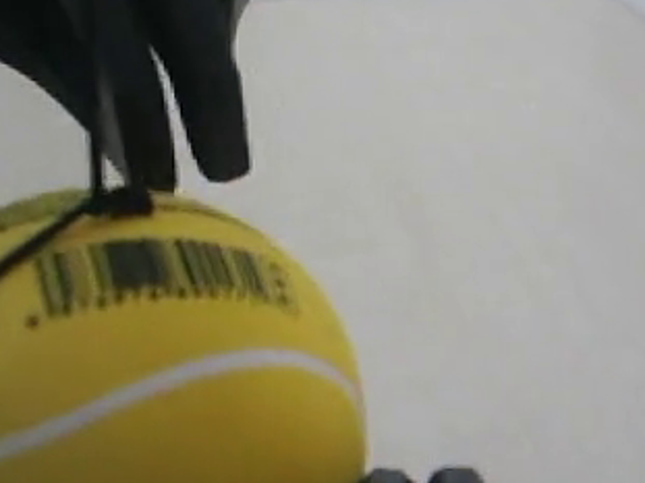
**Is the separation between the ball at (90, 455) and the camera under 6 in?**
yes

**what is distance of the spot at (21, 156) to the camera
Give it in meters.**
approx. 0.608 m

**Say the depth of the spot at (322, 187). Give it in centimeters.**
approx. 58.0 cm

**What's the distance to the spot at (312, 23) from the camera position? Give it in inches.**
approx. 31.8 in

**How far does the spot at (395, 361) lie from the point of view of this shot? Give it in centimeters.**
approx. 44.3 cm

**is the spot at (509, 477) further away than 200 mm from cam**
yes

